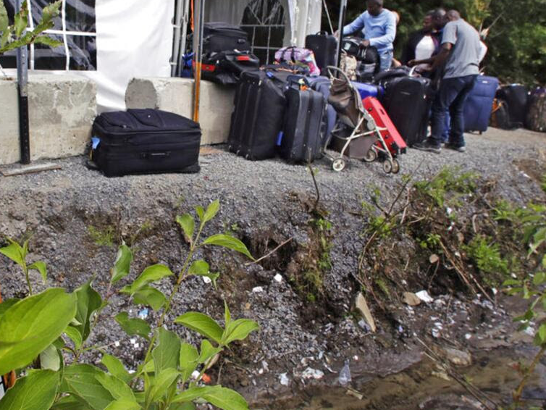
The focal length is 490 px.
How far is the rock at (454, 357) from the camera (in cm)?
368.2
